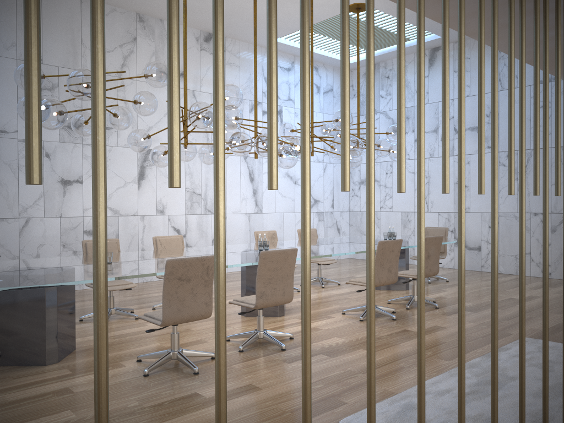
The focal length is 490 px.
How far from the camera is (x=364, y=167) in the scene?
12.7 metres

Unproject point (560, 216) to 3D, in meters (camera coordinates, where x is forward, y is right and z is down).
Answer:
(9.20, 5.25, 0.10)

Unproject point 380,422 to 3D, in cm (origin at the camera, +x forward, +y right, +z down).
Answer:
(318, 64, 138)

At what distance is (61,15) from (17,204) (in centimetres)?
322

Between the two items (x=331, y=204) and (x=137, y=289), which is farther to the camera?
(x=331, y=204)

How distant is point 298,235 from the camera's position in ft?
29.0

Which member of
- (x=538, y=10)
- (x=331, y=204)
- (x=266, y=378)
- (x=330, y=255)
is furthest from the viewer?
(x=331, y=204)

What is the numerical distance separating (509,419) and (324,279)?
5.63m

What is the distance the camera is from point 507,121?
9912 mm

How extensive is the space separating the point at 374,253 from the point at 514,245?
31.7 ft

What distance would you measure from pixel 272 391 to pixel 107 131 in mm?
6401

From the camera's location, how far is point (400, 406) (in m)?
3.42

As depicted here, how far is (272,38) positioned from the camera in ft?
3.44

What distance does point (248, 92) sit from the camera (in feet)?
35.3

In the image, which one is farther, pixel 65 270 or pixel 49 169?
pixel 49 169

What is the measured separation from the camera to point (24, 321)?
438 cm

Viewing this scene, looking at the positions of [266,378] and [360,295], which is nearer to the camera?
[266,378]

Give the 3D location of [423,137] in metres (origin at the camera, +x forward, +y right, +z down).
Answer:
(1.44, 0.42, -0.22)

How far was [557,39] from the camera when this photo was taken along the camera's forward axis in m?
2.17

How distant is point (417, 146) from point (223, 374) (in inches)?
34.3

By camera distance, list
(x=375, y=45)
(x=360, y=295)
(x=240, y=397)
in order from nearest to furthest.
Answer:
(x=240, y=397)
(x=360, y=295)
(x=375, y=45)

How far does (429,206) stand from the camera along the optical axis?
443 inches

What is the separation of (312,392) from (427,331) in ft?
7.36
